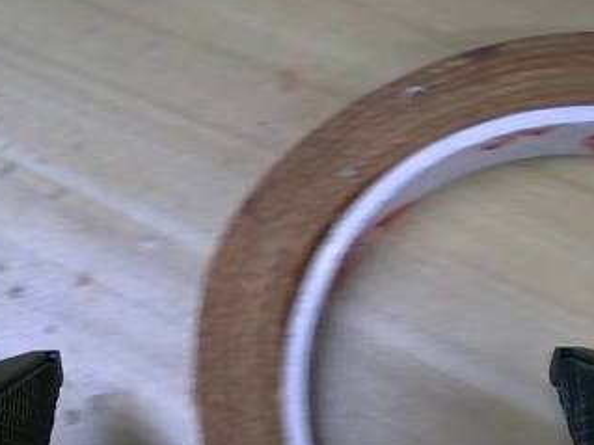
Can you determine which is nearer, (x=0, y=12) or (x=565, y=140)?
(x=565, y=140)

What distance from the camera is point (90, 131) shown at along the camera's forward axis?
138 mm

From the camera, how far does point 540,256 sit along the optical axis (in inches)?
4.75

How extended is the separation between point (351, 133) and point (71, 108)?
0.176ft

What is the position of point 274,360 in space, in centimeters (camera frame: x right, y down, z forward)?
(-0.4, 2.2, 11.6)

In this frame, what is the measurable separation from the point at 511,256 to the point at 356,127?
3.4 cm

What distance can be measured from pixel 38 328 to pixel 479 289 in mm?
74

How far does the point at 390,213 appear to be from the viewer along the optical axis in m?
0.12

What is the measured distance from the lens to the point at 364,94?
0.13 meters

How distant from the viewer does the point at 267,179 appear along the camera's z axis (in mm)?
129

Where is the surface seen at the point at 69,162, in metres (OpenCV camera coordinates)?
(-0.042, -0.011, 0.136)

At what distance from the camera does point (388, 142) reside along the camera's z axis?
0.13 metres

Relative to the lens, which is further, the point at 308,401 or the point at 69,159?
the point at 69,159

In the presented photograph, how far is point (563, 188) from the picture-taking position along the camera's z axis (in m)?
0.12

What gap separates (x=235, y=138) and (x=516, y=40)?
0.05m

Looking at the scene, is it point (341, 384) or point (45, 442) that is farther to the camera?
point (341, 384)

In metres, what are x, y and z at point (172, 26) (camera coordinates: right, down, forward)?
(-0.024, -0.038, 0.146)

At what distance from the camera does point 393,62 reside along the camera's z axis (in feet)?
0.45

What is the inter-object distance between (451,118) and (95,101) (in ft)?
0.21

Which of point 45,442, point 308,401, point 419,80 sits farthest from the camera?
point 419,80

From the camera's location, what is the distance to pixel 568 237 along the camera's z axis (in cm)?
12.2

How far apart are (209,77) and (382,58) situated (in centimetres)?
3.2

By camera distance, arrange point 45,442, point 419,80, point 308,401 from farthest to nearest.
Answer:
point 419,80, point 308,401, point 45,442
